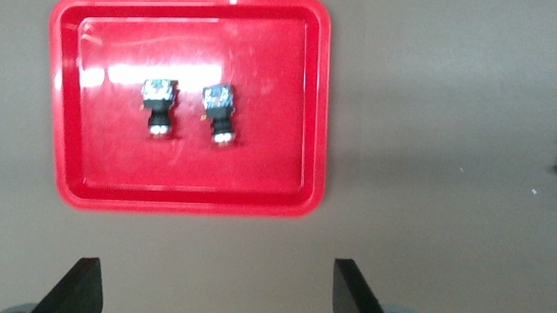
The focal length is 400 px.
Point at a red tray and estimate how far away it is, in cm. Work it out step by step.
Position in the image: (263, 45)
Edge pixels: (53, 105), (326, 105)
Size in pixels = 326 − 53 = 273 px
Actual size ≈ 33.1 cm
Distance = focal length × actual size ÷ size in pixels = 400 × 33.1 ÷ 273 = 48.5 cm
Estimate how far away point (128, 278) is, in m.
0.534
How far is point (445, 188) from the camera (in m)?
0.499
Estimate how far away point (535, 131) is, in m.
0.485
